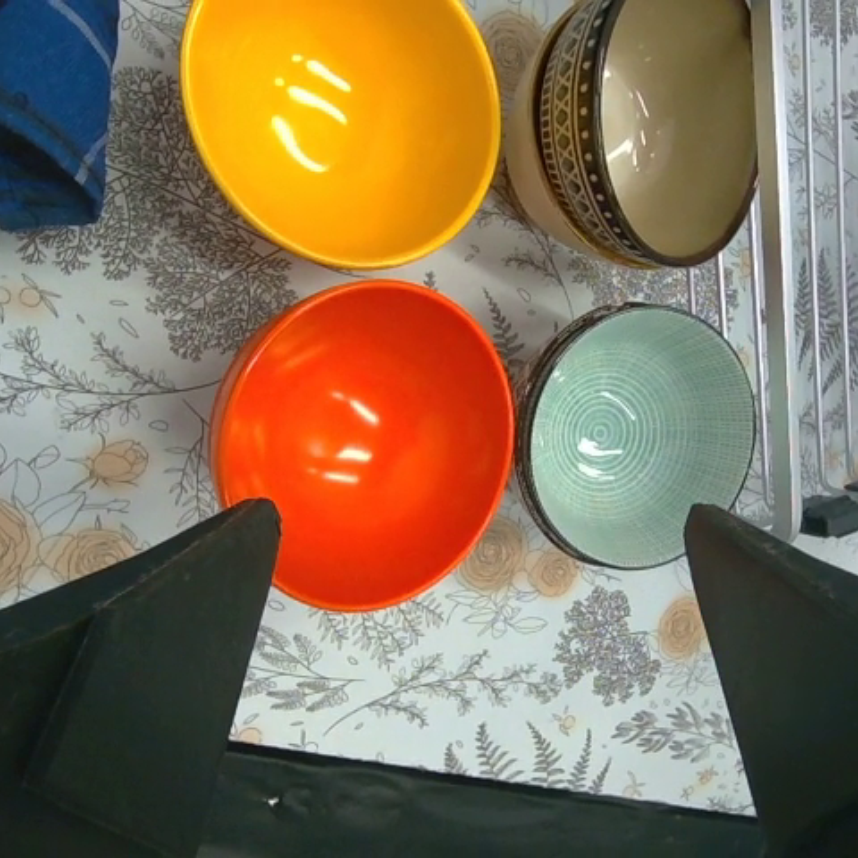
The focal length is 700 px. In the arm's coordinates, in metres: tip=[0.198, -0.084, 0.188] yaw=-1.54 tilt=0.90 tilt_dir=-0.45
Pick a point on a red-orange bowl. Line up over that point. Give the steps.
Red-orange bowl: pixel (363, 410)
Going straight down, the gripper lands at: (316, 453)
Offset right in the image ≈ 0.019 m
Offset up in the image ≈ 0.014 m
Image right, in the arm's axes = (cos(yaw), sin(yaw)) = (cos(-1.54), sin(-1.54)) = (0.031, -1.000)
Image up, in the arm's axes = (-sin(yaw), cos(yaw)) = (1.000, 0.031)
Move = offset right × image right + offset up × image up = 0.019 × (0.031, -1.000) + 0.014 × (1.000, 0.031) = (0.015, -0.019) m
New position = tip + move = (0.198, -0.084) + (0.015, -0.019) = (0.213, -0.103) m
Distance to move = √(0.015² + (-0.019)²) = 0.024 m
Lined up to begin with (within 0.02 m)? 0.024 ≥ 0.02, so no
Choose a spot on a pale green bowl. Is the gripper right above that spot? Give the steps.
Pale green bowl: pixel (640, 433)
Going straight down, the gripper lands at: (316, 453)
Offset right in the image ≈ 0.149 m
Offset up in the image ≈ 0.000 m
Image right, in the arm's axes = (cos(yaw), sin(yaw)) = (cos(-1.54), sin(-1.54)) = (0.031, -1.000)
Image up, in the arm's axes = (-sin(yaw), cos(yaw)) = (1.000, 0.031)
Move = offset right × image right + offset up × image up = 0.149 × (0.031, -1.000) + 0.000 × (1.000, 0.031) = (0.005, -0.149) m
New position = tip + move = (0.198, -0.084) + (0.005, -0.149) = (0.203, -0.233) m
Distance to move = √(0.005² + (-0.149)²) = 0.149 m
Lined up (within 0.02 m)? 0.149 ≥ 0.02, so no
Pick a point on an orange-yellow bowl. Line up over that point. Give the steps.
Orange-yellow bowl: pixel (344, 117)
Going straight down, the gripper lands at: (316, 453)
Offset right in the image ≈ 0.019 m
Offset up in the image ≈ 0.125 m
Image right, in the arm's axes = (cos(yaw), sin(yaw)) = (cos(-1.54), sin(-1.54)) = (0.031, -1.000)
Image up, in the arm's axes = (-sin(yaw), cos(yaw)) = (1.000, 0.031)
Move = offset right × image right + offset up × image up = 0.019 × (0.031, -1.000) + 0.125 × (1.000, 0.031) = (0.126, -0.015) m
New position = tip + move = (0.198, -0.084) + (0.126, -0.015) = (0.324, -0.099) m
Distance to move = √(0.126² + (-0.015)²) = 0.127 m
Lined up to begin with (within 0.02 m)? 0.127 ≥ 0.02, so no
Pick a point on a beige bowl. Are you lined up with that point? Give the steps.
Beige bowl: pixel (649, 151)
Going straight down, the gripper lands at: (316, 453)
Offset right in the image ≈ 0.152 m
Offset up in the image ≈ 0.126 m
Image right, in the arm's axes = (cos(yaw), sin(yaw)) = (cos(-1.54), sin(-1.54)) = (0.031, -1.000)
Image up, in the arm's axes = (-sin(yaw), cos(yaw)) = (1.000, 0.031)
Move = offset right × image right + offset up × image up = 0.152 × (0.031, -1.000) + 0.126 × (1.000, 0.031) = (0.131, -0.148) m
New position = tip + move = (0.198, -0.084) + (0.131, -0.148) = (0.329, -0.232) m
Distance to move = √(0.131² + (-0.148)²) = 0.198 m
Lined up (within 0.02 m)? 0.198 ≥ 0.02, so no
